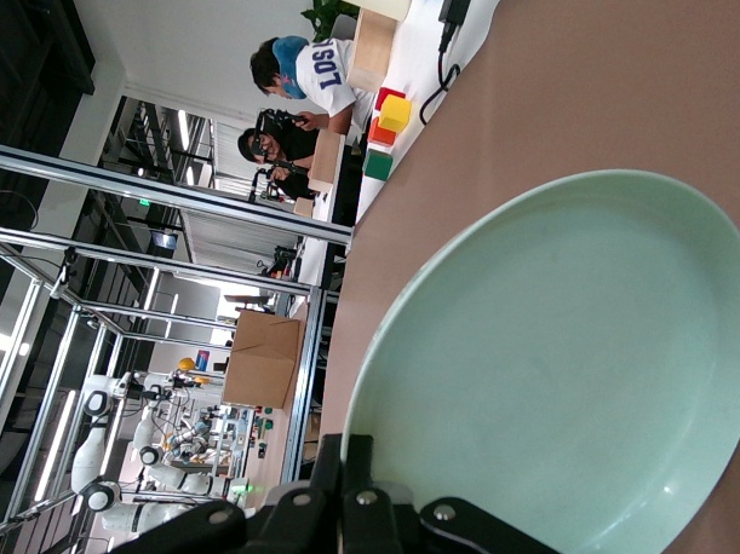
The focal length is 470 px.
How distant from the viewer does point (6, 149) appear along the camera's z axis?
100.4cm

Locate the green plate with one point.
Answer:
(556, 363)

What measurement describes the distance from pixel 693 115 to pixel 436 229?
369mm

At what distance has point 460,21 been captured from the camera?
70.5cm

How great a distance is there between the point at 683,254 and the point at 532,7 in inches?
15.99

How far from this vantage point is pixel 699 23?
10.46 inches

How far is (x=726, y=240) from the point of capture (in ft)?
0.527

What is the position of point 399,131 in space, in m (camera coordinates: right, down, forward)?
(0.059, -0.292, 0.943)

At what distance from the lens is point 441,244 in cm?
58.6

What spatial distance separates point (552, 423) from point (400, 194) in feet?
2.206

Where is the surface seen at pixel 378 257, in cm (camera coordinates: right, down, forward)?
(1.6, -3.7, 87.7)

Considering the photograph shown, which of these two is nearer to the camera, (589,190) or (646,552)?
(589,190)

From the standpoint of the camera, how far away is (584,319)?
173 millimetres

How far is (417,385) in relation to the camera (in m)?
0.160

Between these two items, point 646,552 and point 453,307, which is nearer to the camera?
point 453,307

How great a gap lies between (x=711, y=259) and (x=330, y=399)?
0.939 metres

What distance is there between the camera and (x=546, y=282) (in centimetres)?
16.1
